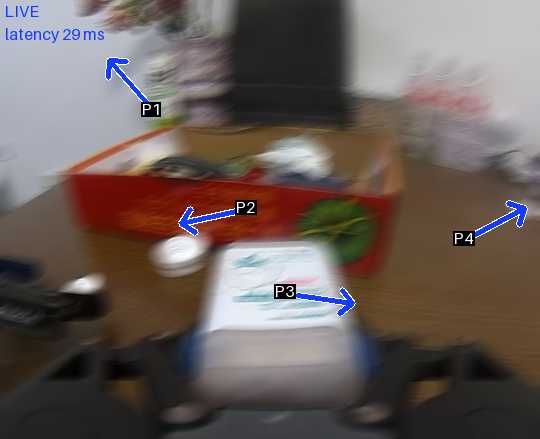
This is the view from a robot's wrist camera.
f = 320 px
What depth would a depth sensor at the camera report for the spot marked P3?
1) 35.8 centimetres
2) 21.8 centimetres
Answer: 2
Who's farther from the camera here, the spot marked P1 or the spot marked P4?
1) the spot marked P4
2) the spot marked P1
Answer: 2
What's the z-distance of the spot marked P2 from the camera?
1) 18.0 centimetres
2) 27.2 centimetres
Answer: 2
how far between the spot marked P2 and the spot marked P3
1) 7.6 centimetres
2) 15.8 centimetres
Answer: 2
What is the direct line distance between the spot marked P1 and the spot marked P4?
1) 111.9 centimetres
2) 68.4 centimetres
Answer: 1
